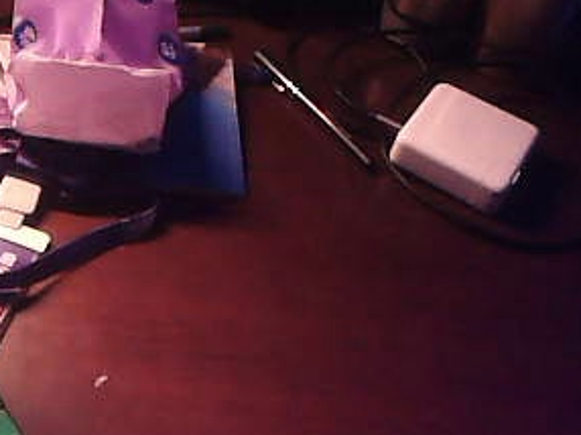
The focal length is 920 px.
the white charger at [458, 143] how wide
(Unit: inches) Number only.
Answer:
3
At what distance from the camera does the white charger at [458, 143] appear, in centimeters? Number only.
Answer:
62
